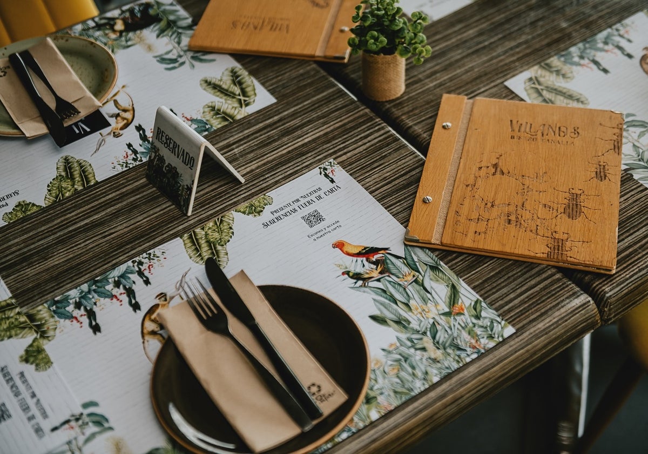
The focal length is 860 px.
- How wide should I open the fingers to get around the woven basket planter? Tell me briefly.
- I'd say 5.8 cm.
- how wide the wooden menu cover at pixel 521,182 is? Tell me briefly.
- Best guess: 22.9 cm.
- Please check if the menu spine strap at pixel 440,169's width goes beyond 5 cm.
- nope
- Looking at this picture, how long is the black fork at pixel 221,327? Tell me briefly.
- around 20.0 cm
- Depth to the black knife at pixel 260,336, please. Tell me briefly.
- Roughly 89.5 cm from the viewpoint.
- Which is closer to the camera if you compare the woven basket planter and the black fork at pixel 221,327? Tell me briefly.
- The black fork is nearer.
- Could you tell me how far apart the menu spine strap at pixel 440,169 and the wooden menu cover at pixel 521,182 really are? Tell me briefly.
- They're about 9.7 cm apart.
